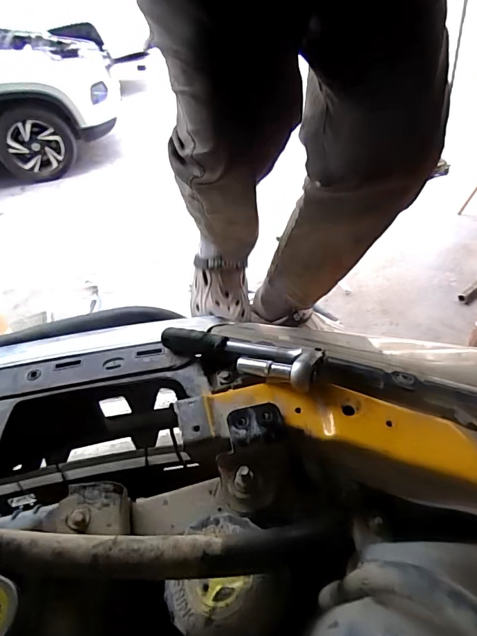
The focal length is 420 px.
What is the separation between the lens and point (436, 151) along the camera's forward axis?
427 mm

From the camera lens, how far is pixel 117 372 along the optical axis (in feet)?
1.66

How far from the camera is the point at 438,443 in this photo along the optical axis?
0.36 m

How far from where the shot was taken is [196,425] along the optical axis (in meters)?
0.39

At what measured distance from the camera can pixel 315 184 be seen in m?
0.54

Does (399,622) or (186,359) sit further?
(186,359)

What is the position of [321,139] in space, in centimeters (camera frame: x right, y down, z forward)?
(9.9, -21.1, 49.6)

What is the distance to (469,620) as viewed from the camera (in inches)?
8.60

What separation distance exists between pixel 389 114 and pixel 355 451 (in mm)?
344

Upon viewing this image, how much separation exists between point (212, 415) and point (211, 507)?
0.09m

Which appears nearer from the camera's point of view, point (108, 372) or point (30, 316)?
point (108, 372)

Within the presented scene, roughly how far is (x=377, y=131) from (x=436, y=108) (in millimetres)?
58

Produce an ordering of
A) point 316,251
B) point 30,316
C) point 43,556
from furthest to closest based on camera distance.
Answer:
point 30,316
point 316,251
point 43,556

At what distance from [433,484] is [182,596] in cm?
21.7

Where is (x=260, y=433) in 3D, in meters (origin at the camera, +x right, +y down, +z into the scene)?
(0.020, 0.106, 0.382)

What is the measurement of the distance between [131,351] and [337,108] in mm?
373

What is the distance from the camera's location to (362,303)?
7.065 ft

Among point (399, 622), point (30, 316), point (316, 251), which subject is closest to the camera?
point (399, 622)

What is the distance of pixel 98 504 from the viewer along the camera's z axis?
367mm

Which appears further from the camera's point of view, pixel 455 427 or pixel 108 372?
pixel 108 372

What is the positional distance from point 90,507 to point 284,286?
0.46 meters

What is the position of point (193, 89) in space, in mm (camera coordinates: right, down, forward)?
(-40, -203, 372)

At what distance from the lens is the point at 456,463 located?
34.2cm
